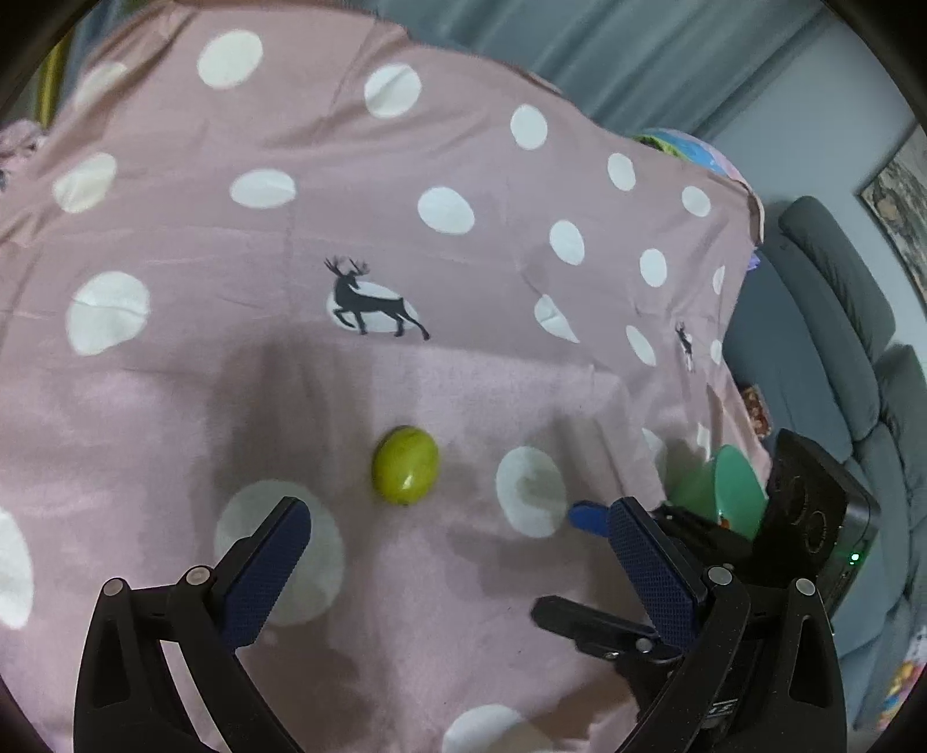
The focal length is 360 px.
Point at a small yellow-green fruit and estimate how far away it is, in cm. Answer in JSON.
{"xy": [407, 459], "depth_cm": 18.9}
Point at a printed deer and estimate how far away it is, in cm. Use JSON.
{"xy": [349, 302], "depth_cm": 25.0}
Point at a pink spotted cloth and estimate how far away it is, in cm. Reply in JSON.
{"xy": [185, 377], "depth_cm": 16.1}
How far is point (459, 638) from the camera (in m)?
0.18
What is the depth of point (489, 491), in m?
0.24
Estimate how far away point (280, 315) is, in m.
0.22
